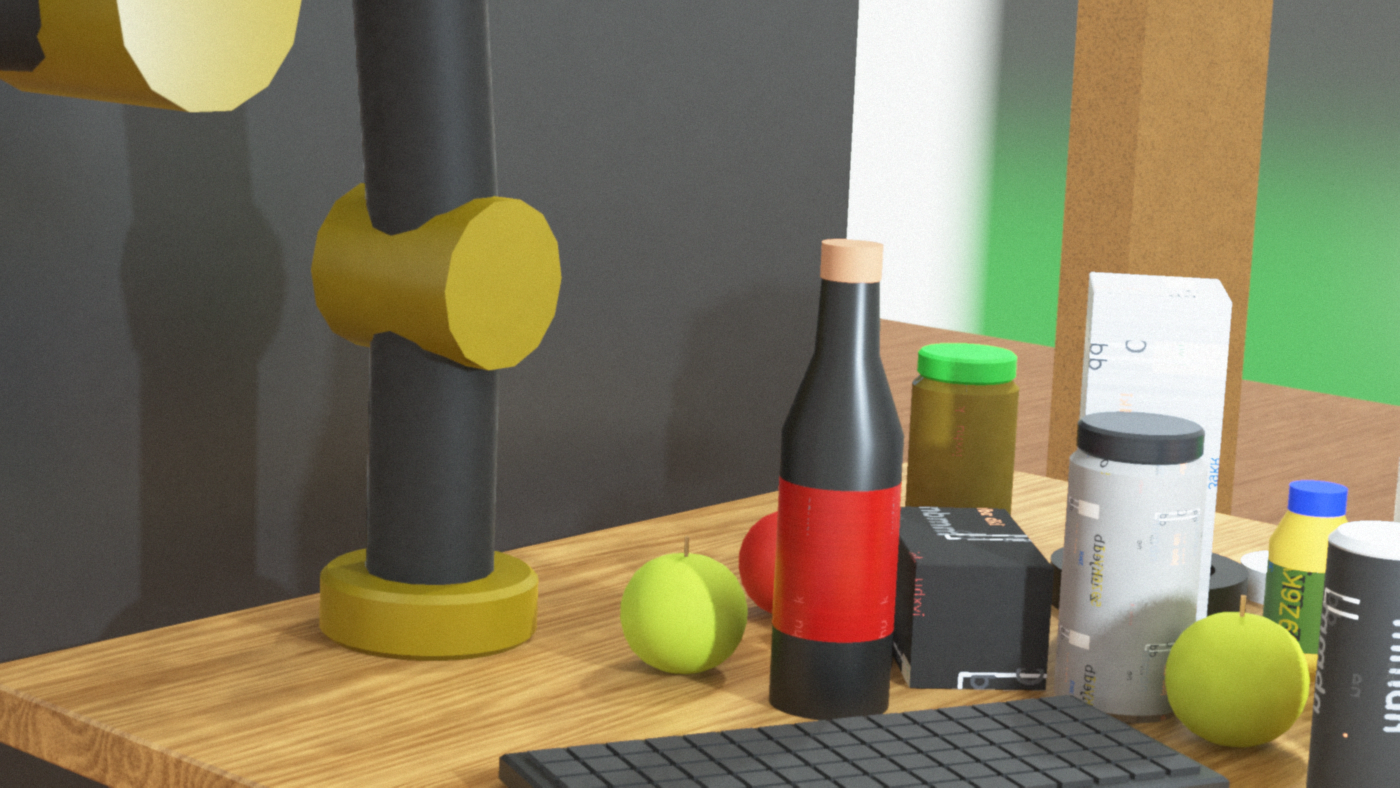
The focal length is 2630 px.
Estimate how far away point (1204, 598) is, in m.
1.379
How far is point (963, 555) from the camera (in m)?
1.348
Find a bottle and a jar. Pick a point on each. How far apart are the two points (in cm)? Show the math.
Bottle: at (838, 506), depth ≈ 126.1 cm
Jar: at (1129, 559), depth ≈ 127.7 cm
Difference across the image ≈ 14.5 cm
Depth difference = 127.7 − 126.1 = 1.6 cm
Straight-line distance = √(difference across the image² + depth difference²) = √(14.5² + 1.6²) = 14.6 cm
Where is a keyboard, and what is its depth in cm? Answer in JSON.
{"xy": [884, 754], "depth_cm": 118.3}
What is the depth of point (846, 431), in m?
1.257
